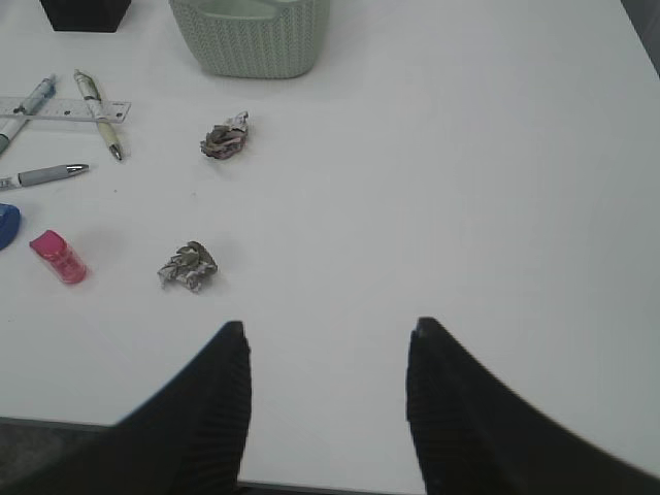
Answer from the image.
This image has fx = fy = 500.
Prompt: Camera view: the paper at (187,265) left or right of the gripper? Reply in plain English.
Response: Relative to the end effector, the paper falls on the left.

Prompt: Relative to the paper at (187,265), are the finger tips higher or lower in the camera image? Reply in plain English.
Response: The finger tips are lower in the camera image.

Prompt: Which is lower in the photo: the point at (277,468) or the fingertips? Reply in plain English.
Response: In the photo, the point at (277,468) appears lower than the fingertips.

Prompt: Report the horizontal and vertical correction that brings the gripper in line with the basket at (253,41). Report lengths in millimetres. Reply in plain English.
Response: Lining the jaws up with the basket requires a translation of 62mm to the left and 36mm up.

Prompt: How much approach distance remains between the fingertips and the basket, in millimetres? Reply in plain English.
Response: In the gripper's forward direction, the gap from the tips to the basket measures 410mm.

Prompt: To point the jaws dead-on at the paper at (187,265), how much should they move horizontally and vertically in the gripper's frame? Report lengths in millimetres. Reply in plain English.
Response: The alignment correction needed for the paper at (187,265) in the gripper's own frame is 97mm to the left and 102mm down.

